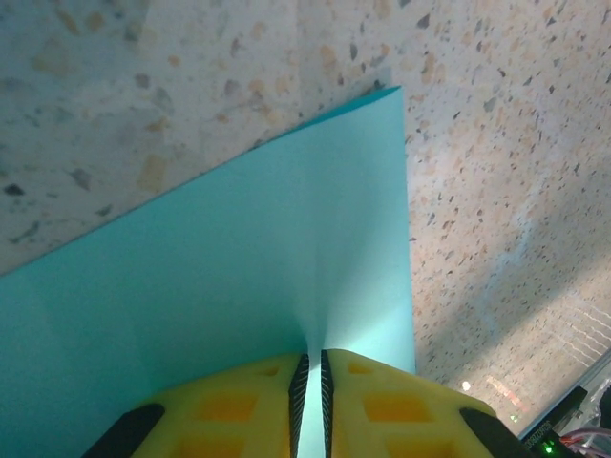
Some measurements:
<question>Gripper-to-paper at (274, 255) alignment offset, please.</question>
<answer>I'd say 0.7 cm left and 3.7 cm up.</answer>
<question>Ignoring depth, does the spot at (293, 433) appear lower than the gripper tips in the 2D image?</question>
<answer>Yes.</answer>
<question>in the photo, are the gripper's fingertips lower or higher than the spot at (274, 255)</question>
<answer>The gripper's fingertips are lower in the photo.</answer>
